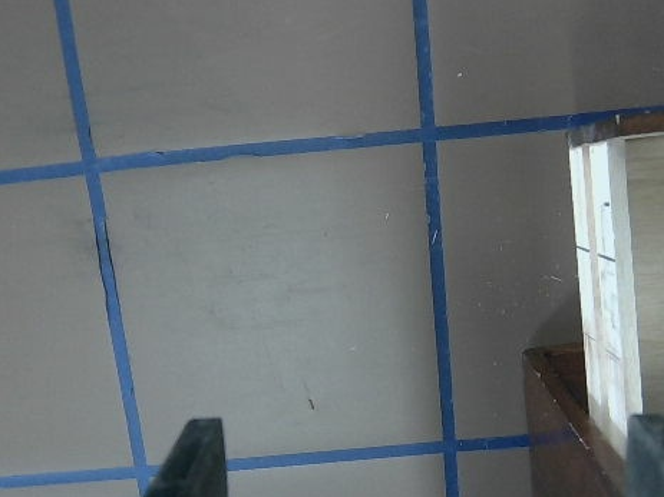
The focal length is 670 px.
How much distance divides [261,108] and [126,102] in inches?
3.65

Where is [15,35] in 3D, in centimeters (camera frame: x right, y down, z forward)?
(-21.4, -14.5, 47.1)

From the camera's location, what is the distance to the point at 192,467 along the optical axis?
123 millimetres

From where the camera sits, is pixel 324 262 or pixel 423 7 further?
pixel 324 262

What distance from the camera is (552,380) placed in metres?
0.423

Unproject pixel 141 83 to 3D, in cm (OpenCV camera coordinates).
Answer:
(-13.0, -11.3, 47.1)

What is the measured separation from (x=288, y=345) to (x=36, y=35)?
0.275 m

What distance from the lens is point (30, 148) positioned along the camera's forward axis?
0.483 metres

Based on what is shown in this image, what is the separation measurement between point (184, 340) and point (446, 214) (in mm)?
213

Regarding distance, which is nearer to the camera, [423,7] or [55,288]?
[423,7]

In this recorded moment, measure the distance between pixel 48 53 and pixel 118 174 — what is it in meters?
0.092

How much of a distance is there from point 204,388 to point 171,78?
0.226 metres

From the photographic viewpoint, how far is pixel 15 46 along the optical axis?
1.548ft

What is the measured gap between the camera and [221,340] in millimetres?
500

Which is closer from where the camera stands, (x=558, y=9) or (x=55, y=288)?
(x=558, y=9)

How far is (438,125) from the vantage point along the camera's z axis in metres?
0.463

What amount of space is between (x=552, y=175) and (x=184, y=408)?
1.053 ft

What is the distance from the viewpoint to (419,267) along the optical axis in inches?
18.94

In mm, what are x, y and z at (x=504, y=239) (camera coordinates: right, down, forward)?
(123, -6, 474)

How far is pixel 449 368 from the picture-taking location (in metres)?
0.493

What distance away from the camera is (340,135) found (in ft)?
1.537
